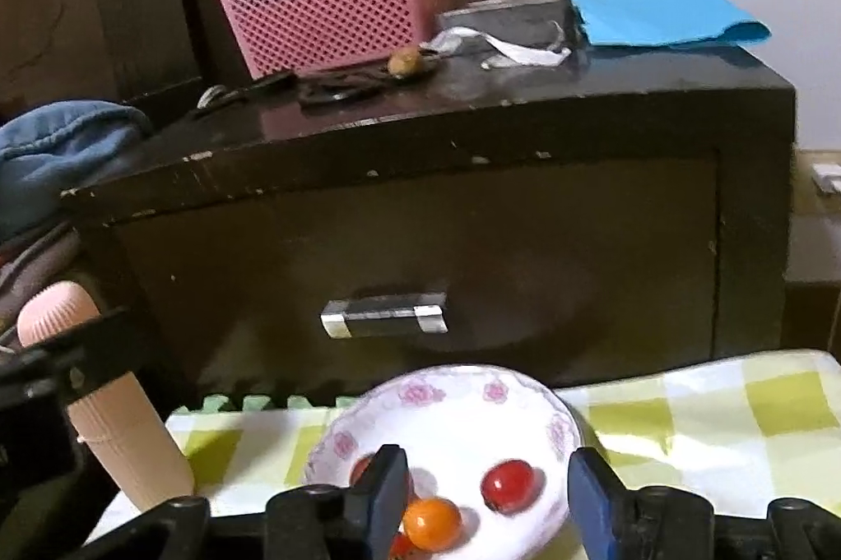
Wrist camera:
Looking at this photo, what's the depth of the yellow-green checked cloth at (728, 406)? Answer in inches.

15.8

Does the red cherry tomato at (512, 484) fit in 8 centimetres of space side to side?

yes

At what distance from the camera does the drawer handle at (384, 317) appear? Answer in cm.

42.5

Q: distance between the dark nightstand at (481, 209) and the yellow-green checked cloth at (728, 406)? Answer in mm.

216

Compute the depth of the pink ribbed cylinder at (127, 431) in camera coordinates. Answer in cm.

36.7

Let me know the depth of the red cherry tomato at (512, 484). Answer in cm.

36.3

